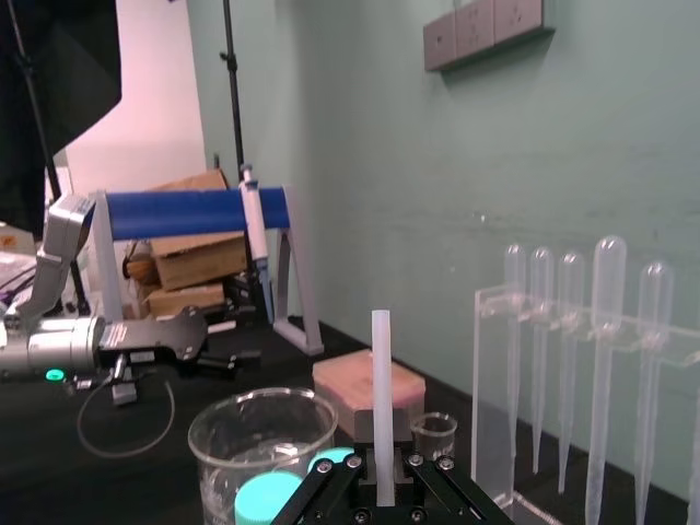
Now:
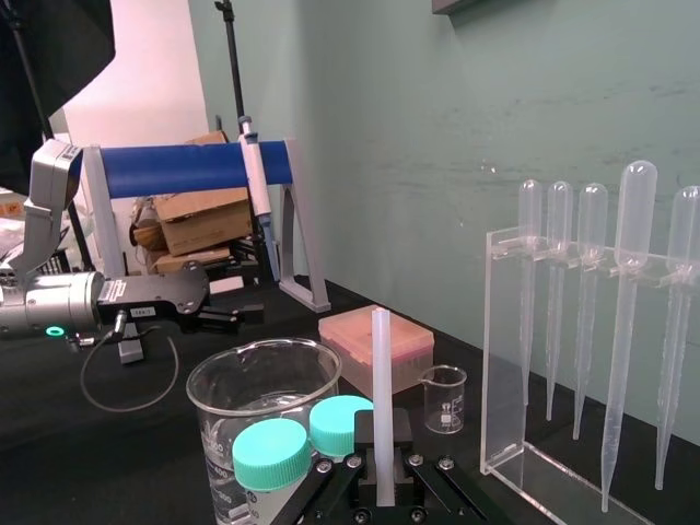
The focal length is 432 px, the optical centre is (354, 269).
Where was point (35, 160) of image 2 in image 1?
[51, 213]
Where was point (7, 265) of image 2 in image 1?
[13, 310]
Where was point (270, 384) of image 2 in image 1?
[267, 433]
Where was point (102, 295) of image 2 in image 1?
[103, 340]
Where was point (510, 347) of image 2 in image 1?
[498, 399]
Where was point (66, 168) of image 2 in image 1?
[80, 221]
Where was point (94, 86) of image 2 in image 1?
[97, 124]
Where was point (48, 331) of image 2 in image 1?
[48, 376]
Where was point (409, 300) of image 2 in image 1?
[401, 341]
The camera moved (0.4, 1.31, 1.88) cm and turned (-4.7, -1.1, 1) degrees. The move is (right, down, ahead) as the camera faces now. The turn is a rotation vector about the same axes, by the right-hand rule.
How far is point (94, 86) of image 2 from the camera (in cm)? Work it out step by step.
Match in image 1: (97, 124)
Lens distortion: small
Corrected for the turn = (97, 124) rotated by (4.7, 1.1, -1) degrees = (98, 90)
Shift in x = 98 - 94 = 4 px, too small to triangulate
Depth by eye ≈ 217.7 cm
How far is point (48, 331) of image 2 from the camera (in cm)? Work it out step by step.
Match in image 1: (48, 376)
Lens distortion: small
Corrected for the turn = (48, 376) rotated by (4.7, 1.1, -1) degrees = (67, 343)
Shift in x = 67 - 48 = 19 px
Pixels from centre = 67 - 354 = -287 px
Depth = (focal length · move right - pixels from centre · move ahead) / shift = (432 · 0.4 - (-287) · 1.88) / 19 = (172.8 - (-539.56)) / 19 = 712.36 / 19 = 37.5 cm
